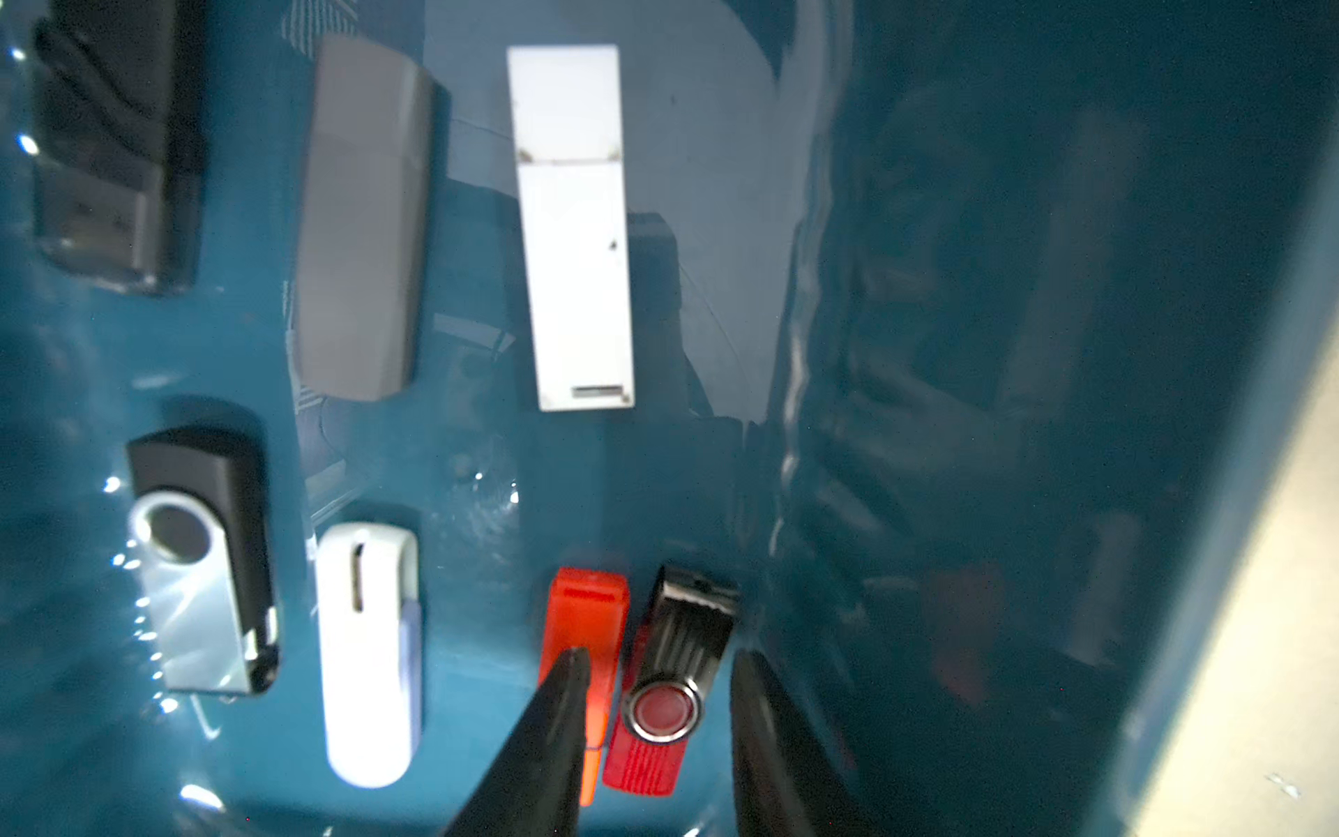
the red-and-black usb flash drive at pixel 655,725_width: 1.7 cm
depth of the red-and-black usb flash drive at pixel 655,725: 9.5 cm
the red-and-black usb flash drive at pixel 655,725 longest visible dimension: 4.6 cm
